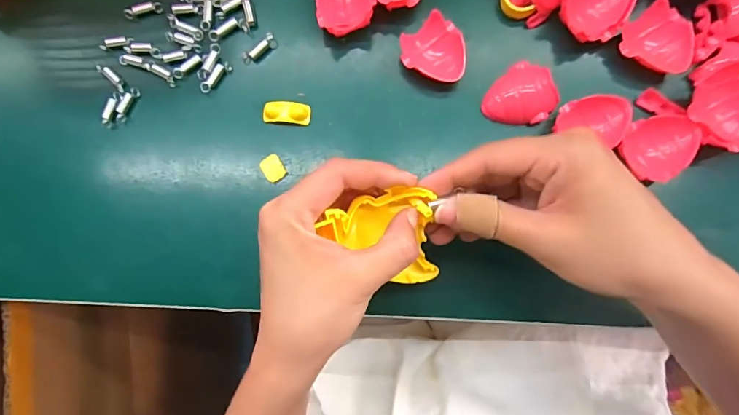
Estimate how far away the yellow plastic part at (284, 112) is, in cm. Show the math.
Opposite edges: (262, 110), (311, 114)
True size ≈ 3.4 cm
Size in the image = √((311 - 262)² + (114 - 110)²) = 49 px
Focal length ≈ 430 px
Depth = focal length · true size / size in the image = 430 · 3.4 / 49 = 29.8 cm
